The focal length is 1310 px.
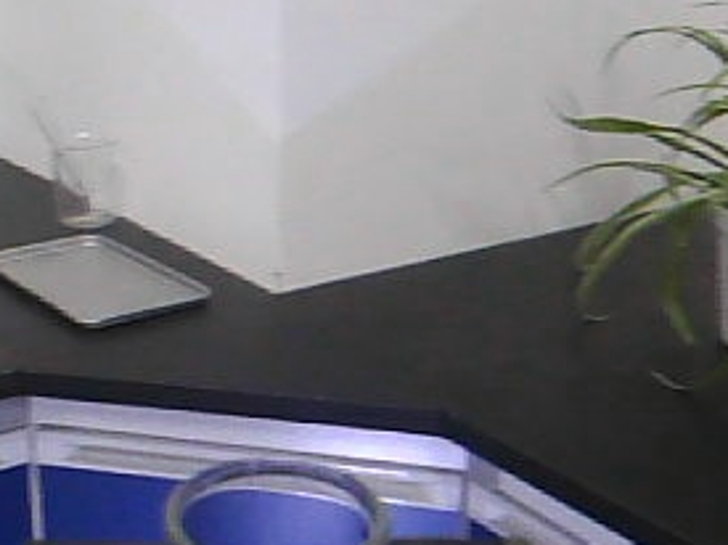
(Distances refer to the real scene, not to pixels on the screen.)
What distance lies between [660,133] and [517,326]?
21.3cm

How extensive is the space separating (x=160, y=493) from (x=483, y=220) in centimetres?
49.5

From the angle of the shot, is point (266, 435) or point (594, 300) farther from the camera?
point (594, 300)

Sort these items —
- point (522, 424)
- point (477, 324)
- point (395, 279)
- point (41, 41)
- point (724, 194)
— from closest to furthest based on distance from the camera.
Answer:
point (522, 424)
point (724, 194)
point (477, 324)
point (395, 279)
point (41, 41)

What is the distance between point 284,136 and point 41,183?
20.19 inches

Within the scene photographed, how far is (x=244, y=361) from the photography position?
1116 mm

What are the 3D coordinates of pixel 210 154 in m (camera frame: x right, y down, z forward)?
(-0.157, -0.121, 1.326)

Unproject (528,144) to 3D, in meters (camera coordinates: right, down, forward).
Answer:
(0.177, -0.139, 1.432)

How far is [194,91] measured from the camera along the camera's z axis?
1.32 meters

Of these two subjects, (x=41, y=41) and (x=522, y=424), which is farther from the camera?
(x=41, y=41)

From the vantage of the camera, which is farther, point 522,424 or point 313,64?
point 313,64

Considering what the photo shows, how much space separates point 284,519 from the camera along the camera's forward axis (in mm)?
114

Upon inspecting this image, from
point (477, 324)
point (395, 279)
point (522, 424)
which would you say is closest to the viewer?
point (522, 424)

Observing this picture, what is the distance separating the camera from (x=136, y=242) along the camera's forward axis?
1.41 m

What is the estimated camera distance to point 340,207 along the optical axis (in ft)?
4.24

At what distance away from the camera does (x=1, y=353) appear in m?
1.11

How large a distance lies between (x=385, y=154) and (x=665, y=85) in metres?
0.42

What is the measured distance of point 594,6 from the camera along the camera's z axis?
143.9cm

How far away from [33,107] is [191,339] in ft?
2.04

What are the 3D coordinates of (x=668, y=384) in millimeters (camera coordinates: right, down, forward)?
(250, 93, 1100)

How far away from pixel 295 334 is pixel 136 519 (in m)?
0.22

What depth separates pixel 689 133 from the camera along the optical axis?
1155mm

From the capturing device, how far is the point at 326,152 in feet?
4.14
